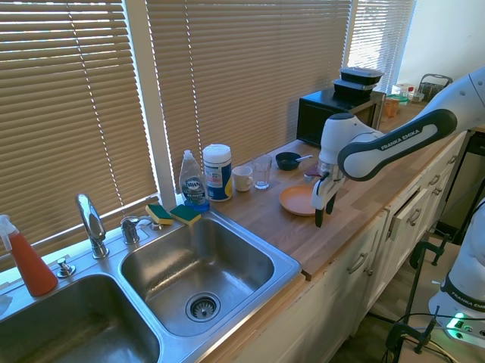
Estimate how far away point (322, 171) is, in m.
0.881
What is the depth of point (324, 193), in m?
0.854
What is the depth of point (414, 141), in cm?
66.2
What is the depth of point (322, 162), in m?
0.872
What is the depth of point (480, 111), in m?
0.617
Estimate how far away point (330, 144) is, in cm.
83.1
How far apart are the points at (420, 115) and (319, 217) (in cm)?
40.7
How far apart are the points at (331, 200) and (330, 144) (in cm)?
24.1
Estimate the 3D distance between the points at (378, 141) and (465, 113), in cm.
17.0
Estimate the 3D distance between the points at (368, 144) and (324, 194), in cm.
20.2
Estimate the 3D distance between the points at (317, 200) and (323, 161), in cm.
11.4
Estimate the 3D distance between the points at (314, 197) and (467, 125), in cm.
38.6
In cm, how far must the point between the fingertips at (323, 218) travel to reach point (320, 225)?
4.8
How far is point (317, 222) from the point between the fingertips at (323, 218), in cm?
5.1
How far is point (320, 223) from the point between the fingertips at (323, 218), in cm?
5.2
